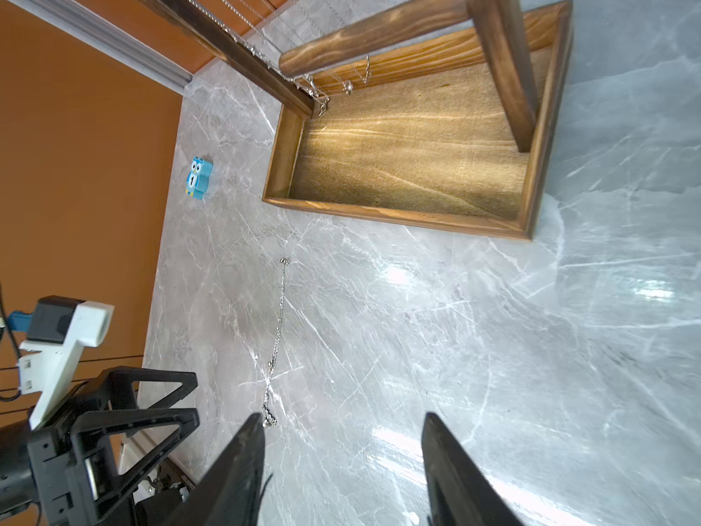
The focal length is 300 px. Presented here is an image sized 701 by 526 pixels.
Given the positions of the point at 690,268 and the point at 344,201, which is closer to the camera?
the point at 690,268

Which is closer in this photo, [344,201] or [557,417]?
[557,417]

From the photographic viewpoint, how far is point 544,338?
0.719ft

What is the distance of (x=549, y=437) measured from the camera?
211mm

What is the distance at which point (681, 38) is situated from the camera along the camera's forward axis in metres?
0.20

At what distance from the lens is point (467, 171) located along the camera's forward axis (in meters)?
0.27

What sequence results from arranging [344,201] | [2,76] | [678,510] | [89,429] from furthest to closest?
1. [2,76]
2. [344,201]
3. [89,429]
4. [678,510]

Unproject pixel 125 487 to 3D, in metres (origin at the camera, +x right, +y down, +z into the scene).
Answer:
(-0.167, 0.155, 0.221)

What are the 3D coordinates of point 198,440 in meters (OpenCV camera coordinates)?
(-0.243, 0.264, 0.476)

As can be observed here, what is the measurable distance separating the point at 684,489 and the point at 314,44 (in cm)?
32.4

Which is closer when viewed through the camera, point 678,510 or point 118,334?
point 678,510

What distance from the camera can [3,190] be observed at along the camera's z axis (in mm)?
509

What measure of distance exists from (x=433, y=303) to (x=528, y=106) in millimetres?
154

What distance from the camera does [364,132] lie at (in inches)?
13.47

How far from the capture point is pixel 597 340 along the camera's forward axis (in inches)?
7.94

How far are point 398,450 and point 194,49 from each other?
2.637 ft

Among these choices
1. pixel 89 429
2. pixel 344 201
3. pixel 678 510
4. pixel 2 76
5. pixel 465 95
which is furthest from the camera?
pixel 2 76

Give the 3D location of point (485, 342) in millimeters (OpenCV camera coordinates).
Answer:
(107, 59, 242)

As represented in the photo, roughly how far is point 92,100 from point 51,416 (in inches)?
25.18

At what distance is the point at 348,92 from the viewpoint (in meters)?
0.36

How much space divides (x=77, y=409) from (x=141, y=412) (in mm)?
66

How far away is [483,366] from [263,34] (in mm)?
580

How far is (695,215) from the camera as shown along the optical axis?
0.18 meters
